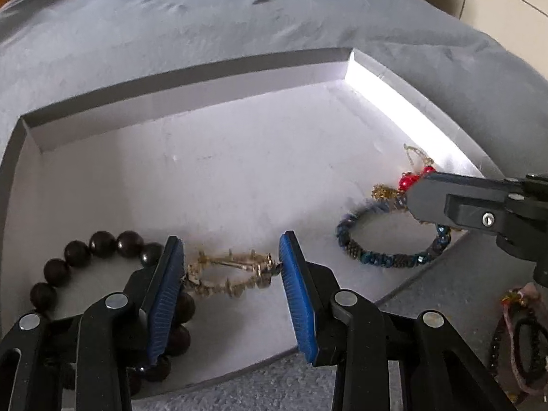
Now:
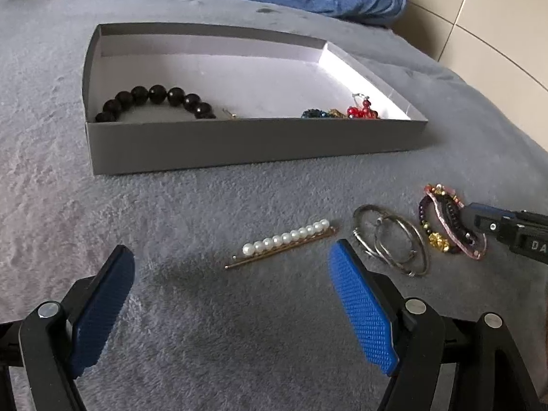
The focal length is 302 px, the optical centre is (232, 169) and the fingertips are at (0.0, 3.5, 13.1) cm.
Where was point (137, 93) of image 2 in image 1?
[72, 255]
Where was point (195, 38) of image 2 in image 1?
[159, 96]
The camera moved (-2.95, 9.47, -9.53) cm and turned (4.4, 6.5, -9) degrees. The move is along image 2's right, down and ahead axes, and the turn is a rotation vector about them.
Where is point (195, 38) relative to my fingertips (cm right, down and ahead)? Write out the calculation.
In image 1: (159, 96)
Lens distortion: too large to triangulate
Depth by eye ≈ 30.6 cm
Right of the camera ≈ -4.1 cm
Down from the camera ≈ -14.3 cm
From the fingertips = (right, down, depth) - fingertips = (-4.1, -14.3, 30.6) - (0.0, 3.5, 13.1) = (-4.1, -17.8, 17.5) cm
Would the fingertips close on that exact spot? no
